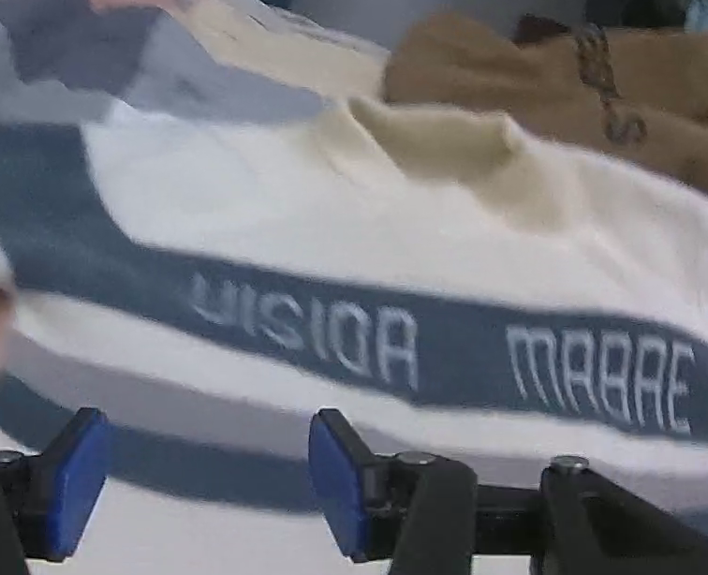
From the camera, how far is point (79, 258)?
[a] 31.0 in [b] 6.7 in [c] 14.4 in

c

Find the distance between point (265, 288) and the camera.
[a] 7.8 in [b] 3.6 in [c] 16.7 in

c

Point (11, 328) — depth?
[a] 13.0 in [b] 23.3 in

a

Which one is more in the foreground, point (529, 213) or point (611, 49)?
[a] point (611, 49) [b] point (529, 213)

b

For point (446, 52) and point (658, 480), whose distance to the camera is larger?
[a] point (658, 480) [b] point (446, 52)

b

